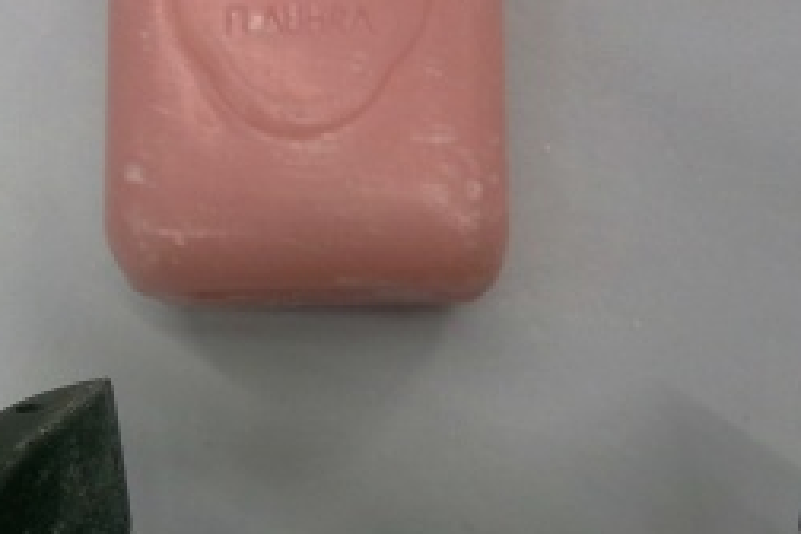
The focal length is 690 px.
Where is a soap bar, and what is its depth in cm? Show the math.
Position in the image: (309, 170)
Endpoints: (109, 146), (503, 146)
Size in pixels = 503 - 109 = 394 px
True size ≈ 4.7 cm
Distance = focal length × true size / size in pixels = 690 × 4.7 / 394 = 8.2 cm
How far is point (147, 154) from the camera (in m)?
0.081
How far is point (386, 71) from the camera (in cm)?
8.1
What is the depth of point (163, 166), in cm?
8.1
